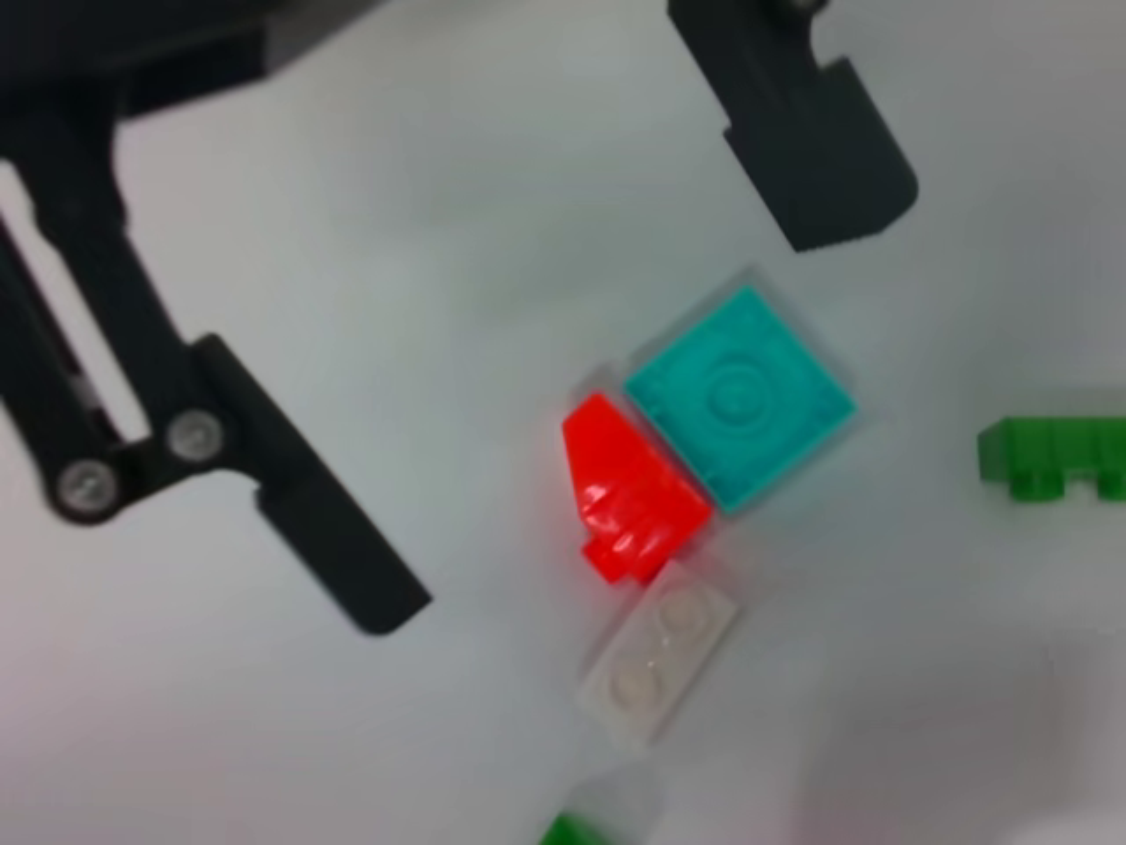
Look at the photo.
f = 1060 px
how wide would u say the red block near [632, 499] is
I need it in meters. 0.020 m
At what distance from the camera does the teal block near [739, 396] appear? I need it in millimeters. 204 mm
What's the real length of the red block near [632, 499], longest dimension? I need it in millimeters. 29 mm
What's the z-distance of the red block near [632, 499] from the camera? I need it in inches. 7.8 in
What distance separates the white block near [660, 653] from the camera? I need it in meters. 0.196 m
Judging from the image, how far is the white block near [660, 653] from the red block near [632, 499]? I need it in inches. 1.1 in
